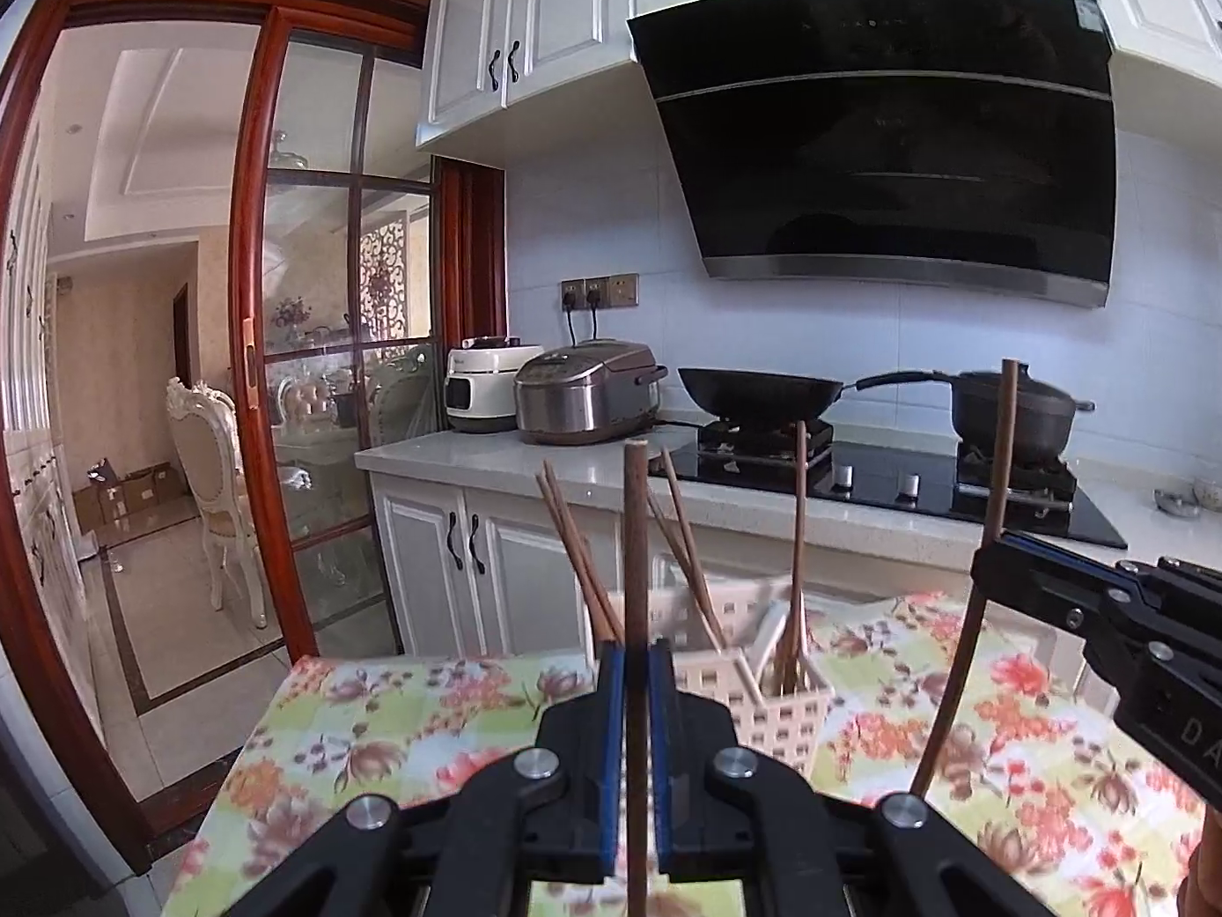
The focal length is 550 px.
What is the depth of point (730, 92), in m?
0.787
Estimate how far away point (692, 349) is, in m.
1.325
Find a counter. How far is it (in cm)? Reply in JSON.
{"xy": [482, 465], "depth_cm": 102.3}
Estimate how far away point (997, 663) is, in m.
0.482
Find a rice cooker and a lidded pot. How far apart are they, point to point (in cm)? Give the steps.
Rice cooker: at (587, 395), depth ~ 112.1 cm
Lidded pot: at (1043, 424), depth ~ 65.4 cm
Gap in the image plane ~ 73.7 cm
Depth gap = 112.1 - 65.4 = 46.7 cm
Total distance = sqrt(gap in the image plane**2 + depth gap**2) = sqrt(73.7**2 + 46.7**2) = 87.3 cm
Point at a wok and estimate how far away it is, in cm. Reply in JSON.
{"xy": [759, 390], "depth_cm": 86.4}
